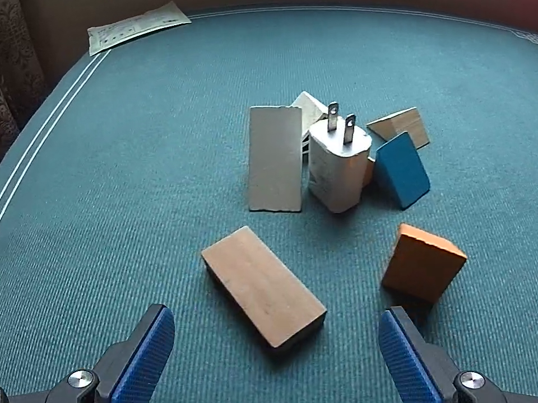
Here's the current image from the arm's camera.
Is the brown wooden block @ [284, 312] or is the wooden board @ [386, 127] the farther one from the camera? The wooden board
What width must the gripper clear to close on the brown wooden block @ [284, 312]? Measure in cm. Approximately 2.7 cm
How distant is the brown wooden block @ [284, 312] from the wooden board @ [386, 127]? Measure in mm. Approximately 150 mm
